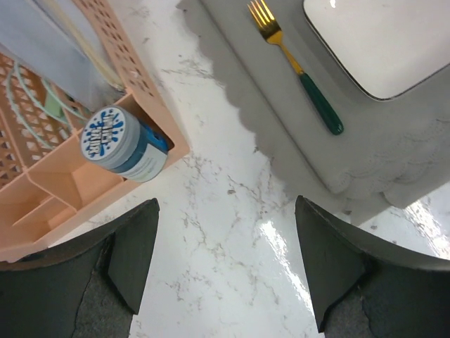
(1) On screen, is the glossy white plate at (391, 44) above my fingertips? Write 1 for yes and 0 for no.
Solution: 1.
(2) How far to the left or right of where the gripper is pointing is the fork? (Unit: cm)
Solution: Should be 5.2 centimeters right.
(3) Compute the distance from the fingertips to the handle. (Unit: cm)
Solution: The fingertips are 21.5 centimeters from the handle.
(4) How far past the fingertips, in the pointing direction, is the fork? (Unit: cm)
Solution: 26.7 centimeters more.
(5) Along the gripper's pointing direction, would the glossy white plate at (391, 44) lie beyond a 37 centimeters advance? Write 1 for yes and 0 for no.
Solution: 0
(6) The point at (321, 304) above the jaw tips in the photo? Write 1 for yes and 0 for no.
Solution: 0.
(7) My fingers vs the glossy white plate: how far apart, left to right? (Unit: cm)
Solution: Looks like 17.8 centimeters right.
